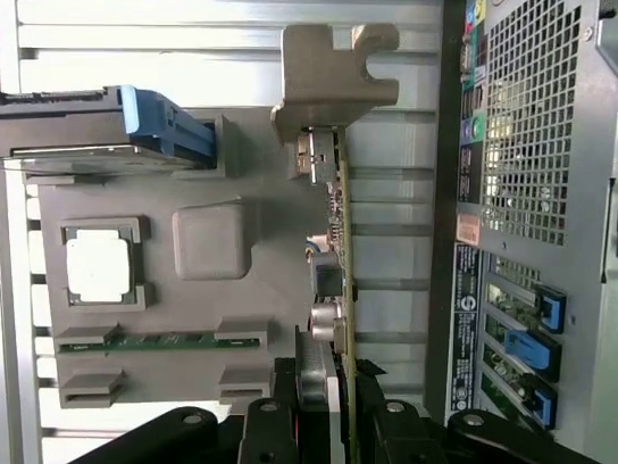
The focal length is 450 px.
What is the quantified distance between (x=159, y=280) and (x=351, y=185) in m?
0.15

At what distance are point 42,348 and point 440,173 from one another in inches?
12.41

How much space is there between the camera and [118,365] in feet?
1.05

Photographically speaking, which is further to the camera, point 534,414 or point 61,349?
point 61,349

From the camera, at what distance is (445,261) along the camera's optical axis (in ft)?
1.00

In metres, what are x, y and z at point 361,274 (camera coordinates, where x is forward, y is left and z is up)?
(0.325, -0.038, -0.031)

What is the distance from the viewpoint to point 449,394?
1.037ft

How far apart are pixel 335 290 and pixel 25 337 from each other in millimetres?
300

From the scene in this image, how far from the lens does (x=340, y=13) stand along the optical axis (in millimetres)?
305

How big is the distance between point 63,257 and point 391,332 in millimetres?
241

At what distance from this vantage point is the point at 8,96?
0.523ft

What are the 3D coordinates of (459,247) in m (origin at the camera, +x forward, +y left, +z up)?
(0.305, -0.102, -0.010)

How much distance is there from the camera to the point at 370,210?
1.051 feet

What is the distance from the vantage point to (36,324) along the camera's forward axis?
32.6cm

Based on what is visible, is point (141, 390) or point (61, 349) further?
point (141, 390)

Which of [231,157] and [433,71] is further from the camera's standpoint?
[433,71]

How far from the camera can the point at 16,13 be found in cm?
30.7

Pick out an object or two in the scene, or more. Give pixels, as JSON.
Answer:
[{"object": "gpu", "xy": [341, 242]}]
